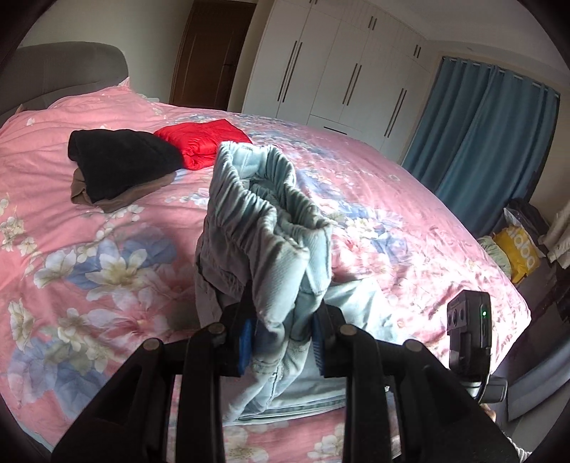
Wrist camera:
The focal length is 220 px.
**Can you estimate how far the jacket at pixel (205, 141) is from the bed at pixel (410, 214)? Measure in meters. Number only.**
0.666

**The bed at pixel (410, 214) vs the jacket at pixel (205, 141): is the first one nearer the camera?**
no

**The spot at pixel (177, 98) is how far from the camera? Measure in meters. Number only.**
2.538

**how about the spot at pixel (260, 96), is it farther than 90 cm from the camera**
yes

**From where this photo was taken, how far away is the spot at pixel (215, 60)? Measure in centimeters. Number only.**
227.7

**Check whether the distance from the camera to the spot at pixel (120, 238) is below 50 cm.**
yes

